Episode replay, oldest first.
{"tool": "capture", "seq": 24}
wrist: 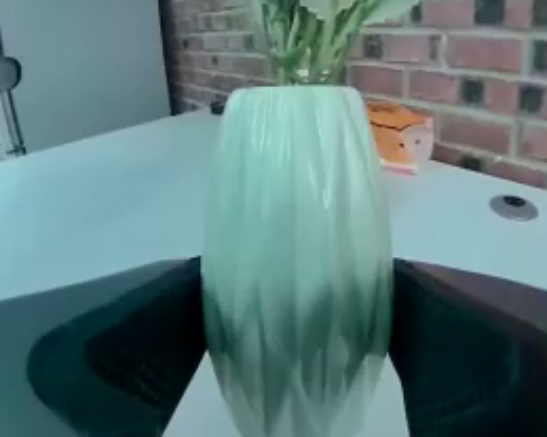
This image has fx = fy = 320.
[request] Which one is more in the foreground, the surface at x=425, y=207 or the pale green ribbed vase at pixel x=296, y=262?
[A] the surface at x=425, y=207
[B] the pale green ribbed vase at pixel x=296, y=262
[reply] B
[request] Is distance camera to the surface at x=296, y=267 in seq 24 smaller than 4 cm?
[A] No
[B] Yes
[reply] A
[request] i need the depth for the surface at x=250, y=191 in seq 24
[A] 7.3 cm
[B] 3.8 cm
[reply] A
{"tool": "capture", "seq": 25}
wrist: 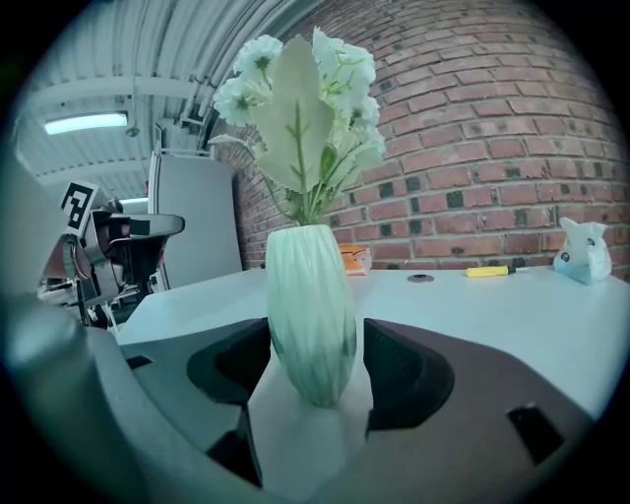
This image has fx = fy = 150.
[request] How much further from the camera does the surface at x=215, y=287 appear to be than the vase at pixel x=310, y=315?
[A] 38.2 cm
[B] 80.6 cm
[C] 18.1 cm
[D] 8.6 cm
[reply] A
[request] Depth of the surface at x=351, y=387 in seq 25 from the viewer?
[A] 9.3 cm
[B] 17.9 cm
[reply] A
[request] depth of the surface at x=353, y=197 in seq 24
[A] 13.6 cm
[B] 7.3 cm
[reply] B
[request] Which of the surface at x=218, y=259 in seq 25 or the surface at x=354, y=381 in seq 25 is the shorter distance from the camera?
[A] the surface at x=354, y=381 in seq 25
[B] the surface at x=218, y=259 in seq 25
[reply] A
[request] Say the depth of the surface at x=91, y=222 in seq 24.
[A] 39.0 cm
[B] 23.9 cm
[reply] A
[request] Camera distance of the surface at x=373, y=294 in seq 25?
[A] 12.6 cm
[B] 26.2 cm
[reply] B
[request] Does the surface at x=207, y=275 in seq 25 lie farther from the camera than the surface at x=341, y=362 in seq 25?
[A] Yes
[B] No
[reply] A
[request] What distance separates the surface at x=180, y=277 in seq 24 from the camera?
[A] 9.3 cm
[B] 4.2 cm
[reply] A
